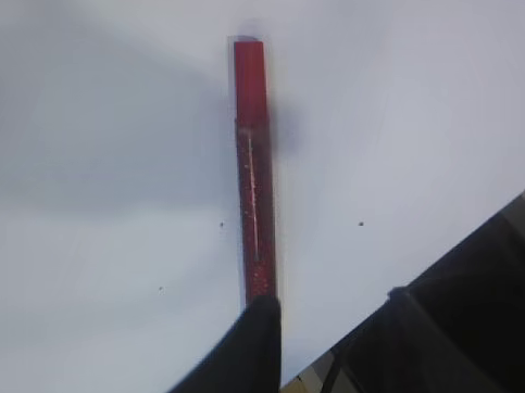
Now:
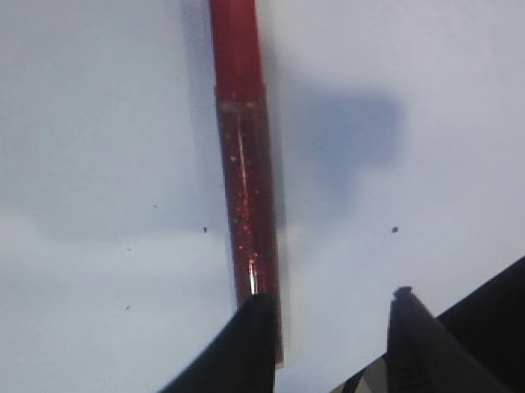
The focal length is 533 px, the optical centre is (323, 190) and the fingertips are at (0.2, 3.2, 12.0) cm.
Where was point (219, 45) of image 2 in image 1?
[239, 90]
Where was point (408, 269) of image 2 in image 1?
[373, 256]
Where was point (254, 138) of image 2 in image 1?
[261, 155]
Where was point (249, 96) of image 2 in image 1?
[258, 124]
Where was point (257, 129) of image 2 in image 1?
[263, 148]
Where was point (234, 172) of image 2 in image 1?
[246, 175]
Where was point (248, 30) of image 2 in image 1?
[259, 82]
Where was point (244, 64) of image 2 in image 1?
[255, 103]
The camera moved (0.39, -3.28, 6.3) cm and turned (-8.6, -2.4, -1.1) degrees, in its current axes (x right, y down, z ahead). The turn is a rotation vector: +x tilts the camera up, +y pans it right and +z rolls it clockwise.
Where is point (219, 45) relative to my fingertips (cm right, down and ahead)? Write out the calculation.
Same point in image 1: (239, 90)
Lens distortion: small
Without the rotation = (239, 90) rotated by (8.6, 2.4, 1.1) degrees = (262, 3)
Shift in x = 262 − 219 = 43 px
Pixels from centre = 262 − 323 = -61 px
Depth = (focal length × move right − pixels from centre × move ahead) ÷ shift = (533 × 0.39 − (-61) × 6.3) ÷ 43 = (207.87 − (-384.3)) ÷ 43 = 592.17 ÷ 43 = 13.8 cm
Right of the camera = (x − centre x) × depth ÷ focal length = (219 − 323) × 13.8 ÷ 533 = -2.7 cm
Down from the camera = (y − centre y) × depth ÷ focal length = (45 − 190) × 13.8 ÷ 533 = -3.8 cm
From the fingertips = (right, down, depth) − fingertips = (-2.7, -3.8, 13.8) − (0.2, 3.2, 12.0) = (-2.9, -7.0, 1.8) cm
Is that point where the fingertips would close? no
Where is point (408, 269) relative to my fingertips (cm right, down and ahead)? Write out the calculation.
Same point in image 1: (373, 256)
Lens distortion: small
Without the rotation = (373, 256) rotated by (8.6, 2.4, 1.1) degrees = (395, 177)
Shift in y = 177 − 269 = -92 px
Pixels from centre = 177 − 190 = -13 px
Depth = (focal length × move down − pixels from centre × move ahead) ÷ shift = (533 × (-3.28) − (-13) × 6.3) ÷ (-92) = (-1748.24 − (-81.9)) ÷ (-92) = -1666.34 ÷ (-92) = 18.1 cm
Right of the camera = (x − centre x) × depth ÷ focal length = (408 − 323) × 18.1 ÷ 533 = 2.9 cm
Down from the camera = (y − centre y) × depth ÷ focal length = (269 − 190) × 18.1 ÷ 533 = 2.7 cm
From the fingertips = (right, down, depth) − fingertips = (2.9, 2.7, 18.1) − (0.2, 3.2, 12.0) = (2.7, -0.5, 6.1) cm
Is that point where the fingertips would close? no
